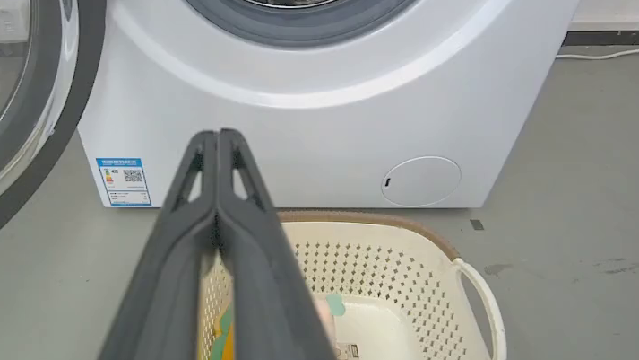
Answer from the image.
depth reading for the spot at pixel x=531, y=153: 90.7 cm
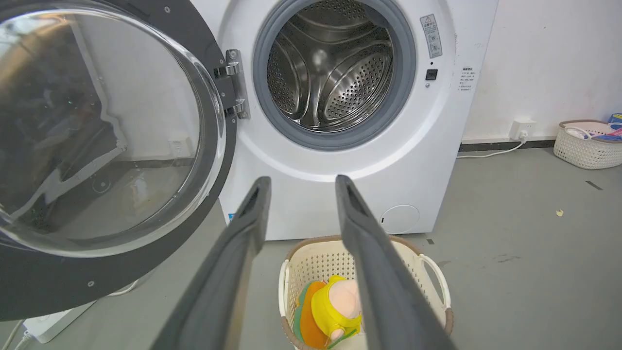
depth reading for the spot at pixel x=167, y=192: 37.3 cm
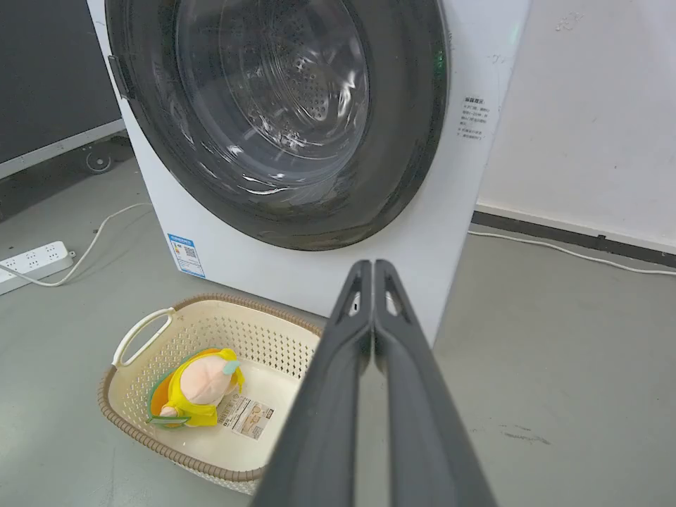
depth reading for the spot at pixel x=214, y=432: 56.8 cm
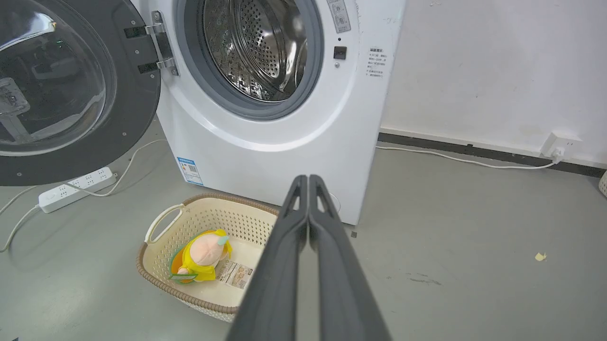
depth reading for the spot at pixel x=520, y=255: 60.8 cm
